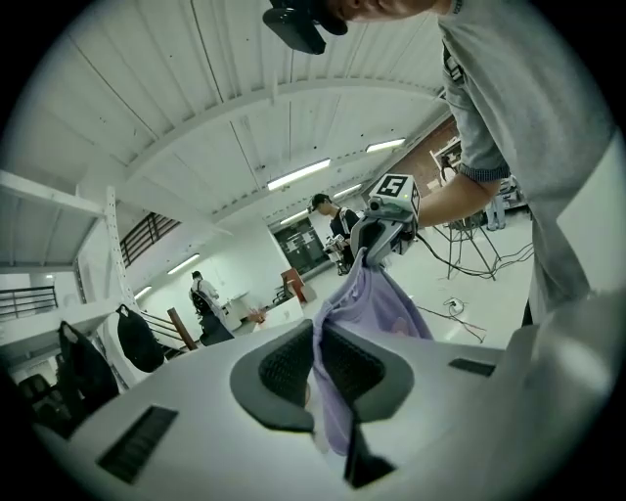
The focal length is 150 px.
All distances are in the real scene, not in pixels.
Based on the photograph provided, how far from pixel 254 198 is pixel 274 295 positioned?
258.6 cm

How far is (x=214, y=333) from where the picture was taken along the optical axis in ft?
4.465

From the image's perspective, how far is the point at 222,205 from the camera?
2.632m

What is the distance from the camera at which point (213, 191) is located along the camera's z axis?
2090 millimetres

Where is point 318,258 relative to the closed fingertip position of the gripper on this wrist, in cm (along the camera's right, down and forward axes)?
(18.4, 31.3, 516.3)

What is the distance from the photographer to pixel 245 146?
5.388 feet

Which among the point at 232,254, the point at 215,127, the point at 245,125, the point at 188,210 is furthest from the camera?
the point at 232,254

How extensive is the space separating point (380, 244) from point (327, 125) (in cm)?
262.7

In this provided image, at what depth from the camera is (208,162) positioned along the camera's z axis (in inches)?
60.09

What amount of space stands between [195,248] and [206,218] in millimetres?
1691

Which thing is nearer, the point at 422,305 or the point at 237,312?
the point at 422,305

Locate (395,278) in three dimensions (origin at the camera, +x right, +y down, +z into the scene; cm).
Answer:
(154.0, 55.5, 250.1)

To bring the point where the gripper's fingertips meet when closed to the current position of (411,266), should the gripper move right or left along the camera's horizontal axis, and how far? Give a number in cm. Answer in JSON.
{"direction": "right", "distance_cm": 190.3}

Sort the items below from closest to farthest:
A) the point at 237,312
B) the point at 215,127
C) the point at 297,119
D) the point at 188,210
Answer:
the point at 215,127 < the point at 297,119 < the point at 188,210 < the point at 237,312

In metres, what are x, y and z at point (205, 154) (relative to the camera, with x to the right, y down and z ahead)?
(-1.309, -1.159, 1.371)

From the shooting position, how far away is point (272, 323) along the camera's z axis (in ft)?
4.695

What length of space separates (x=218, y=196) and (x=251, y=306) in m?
2.783

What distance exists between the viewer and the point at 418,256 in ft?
8.848

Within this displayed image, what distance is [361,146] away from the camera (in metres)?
2.998

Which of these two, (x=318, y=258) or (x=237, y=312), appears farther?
(x=318, y=258)

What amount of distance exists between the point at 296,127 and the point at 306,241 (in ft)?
12.427

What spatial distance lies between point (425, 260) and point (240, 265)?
4443 millimetres

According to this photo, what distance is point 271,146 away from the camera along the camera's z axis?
6.191 ft

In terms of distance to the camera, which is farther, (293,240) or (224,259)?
(293,240)

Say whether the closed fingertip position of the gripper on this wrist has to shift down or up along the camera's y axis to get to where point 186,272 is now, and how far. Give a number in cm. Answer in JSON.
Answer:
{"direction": "down", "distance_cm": 62.5}

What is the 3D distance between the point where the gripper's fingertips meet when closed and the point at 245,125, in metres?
2.092

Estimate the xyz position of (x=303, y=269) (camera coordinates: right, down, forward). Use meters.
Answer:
(-0.325, 0.726, 5.045)
